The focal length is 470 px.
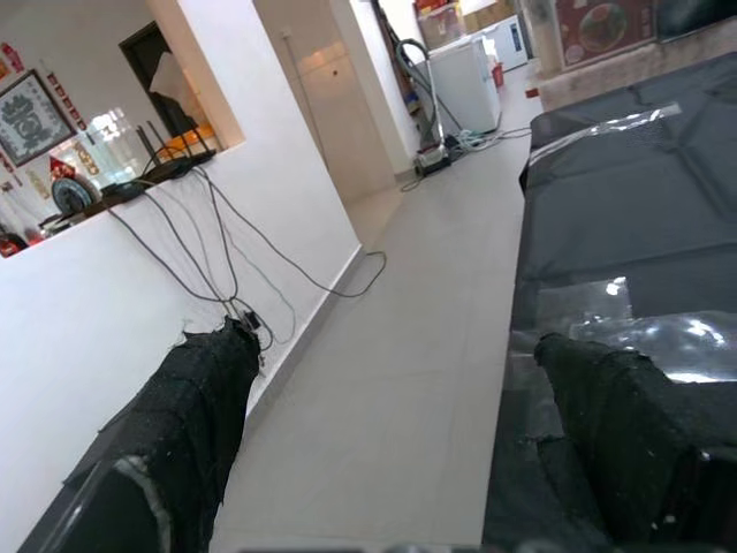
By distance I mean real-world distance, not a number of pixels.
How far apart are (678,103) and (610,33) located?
21.30 inches

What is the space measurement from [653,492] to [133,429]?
7.3cm

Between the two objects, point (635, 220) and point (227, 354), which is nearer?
point (227, 354)

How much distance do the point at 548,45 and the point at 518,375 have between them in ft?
3.464

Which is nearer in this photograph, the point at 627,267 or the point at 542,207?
the point at 627,267

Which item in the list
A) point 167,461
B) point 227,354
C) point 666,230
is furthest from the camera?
point 666,230

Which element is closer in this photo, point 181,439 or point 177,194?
point 181,439

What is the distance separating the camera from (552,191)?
1.638ft

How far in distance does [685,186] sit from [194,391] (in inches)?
17.89

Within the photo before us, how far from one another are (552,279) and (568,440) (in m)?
0.281

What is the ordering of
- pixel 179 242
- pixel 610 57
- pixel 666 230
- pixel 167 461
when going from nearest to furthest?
pixel 167 461 → pixel 666 230 → pixel 610 57 → pixel 179 242

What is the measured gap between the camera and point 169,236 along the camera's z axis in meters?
1.272

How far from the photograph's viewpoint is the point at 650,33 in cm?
98.7

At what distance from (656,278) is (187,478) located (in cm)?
32.4

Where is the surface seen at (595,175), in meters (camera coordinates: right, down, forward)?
(0.235, -0.106, 0.491)

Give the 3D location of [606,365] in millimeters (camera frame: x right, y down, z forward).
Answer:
(40, 15, 79)

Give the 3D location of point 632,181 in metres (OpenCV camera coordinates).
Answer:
(0.250, -0.091, 0.447)

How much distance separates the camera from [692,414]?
0.211 feet

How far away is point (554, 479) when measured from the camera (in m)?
0.084

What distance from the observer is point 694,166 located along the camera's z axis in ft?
1.400

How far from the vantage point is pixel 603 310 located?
0.298m

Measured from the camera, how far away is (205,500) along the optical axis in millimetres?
73

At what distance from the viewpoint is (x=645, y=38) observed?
995 millimetres
